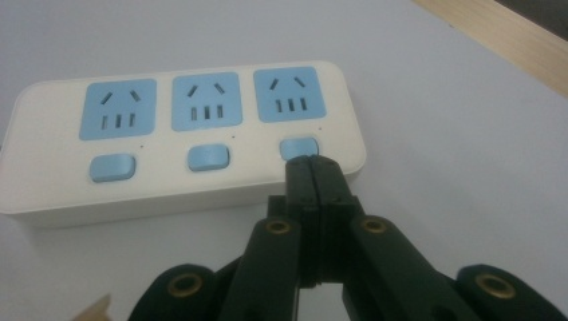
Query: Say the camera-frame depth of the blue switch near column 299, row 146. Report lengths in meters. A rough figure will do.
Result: Its depth is about 0.14 meters.
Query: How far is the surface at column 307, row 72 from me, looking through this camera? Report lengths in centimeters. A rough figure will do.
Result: I'd estimate 16 centimeters.
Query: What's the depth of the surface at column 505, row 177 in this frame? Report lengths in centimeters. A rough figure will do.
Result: Approximately 17 centimeters.
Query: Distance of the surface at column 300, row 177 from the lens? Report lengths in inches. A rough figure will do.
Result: About 4 inches.
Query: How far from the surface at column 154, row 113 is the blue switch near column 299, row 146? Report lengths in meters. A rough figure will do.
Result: They're about 0.07 meters apart.
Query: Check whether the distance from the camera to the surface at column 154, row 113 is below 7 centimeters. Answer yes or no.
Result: No.
